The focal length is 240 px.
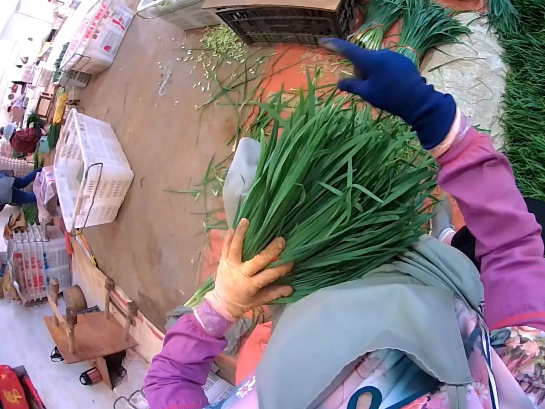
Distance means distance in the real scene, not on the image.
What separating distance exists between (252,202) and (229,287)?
13.3cm

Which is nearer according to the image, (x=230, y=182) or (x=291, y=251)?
(x=291, y=251)

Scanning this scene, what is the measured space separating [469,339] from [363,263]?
0.211 meters

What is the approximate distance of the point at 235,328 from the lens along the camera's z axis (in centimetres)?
95.3

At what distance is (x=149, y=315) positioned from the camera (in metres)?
1.247

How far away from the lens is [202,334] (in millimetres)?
322

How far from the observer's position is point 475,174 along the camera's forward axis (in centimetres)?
17.9

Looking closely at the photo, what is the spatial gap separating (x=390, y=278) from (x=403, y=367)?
16.4 centimetres

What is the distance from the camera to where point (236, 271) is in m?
0.339

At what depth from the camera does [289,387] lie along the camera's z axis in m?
0.187

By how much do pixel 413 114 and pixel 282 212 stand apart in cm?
19.9

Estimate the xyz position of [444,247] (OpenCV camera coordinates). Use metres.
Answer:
(0.320, 0.081, 0.365)

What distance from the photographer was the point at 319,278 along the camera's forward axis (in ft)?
1.192

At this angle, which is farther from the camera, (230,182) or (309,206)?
(230,182)

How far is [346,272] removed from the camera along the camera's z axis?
1.163ft

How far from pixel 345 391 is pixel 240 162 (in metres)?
0.402

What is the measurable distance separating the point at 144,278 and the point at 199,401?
4.028ft

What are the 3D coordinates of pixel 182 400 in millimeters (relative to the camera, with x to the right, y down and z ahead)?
(-131, 257, 228)

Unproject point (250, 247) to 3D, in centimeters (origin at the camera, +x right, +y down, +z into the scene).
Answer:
(-3.2, 6.2, 34.6)

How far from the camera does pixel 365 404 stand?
148mm
